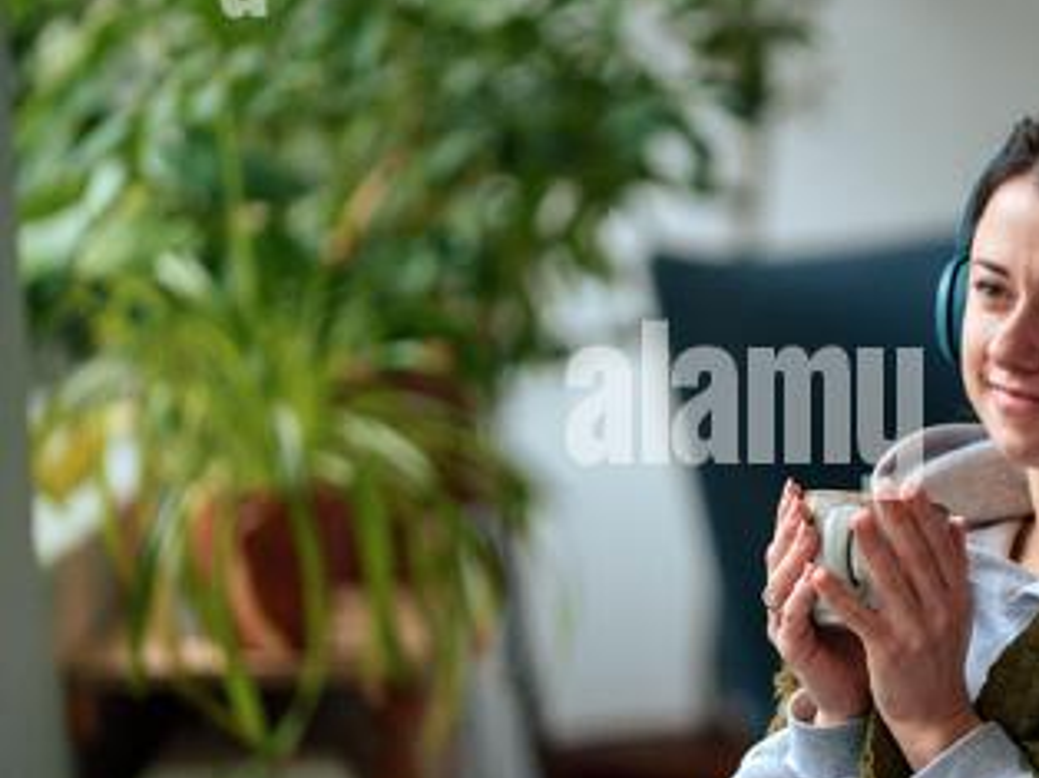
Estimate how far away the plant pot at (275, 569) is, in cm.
529.0
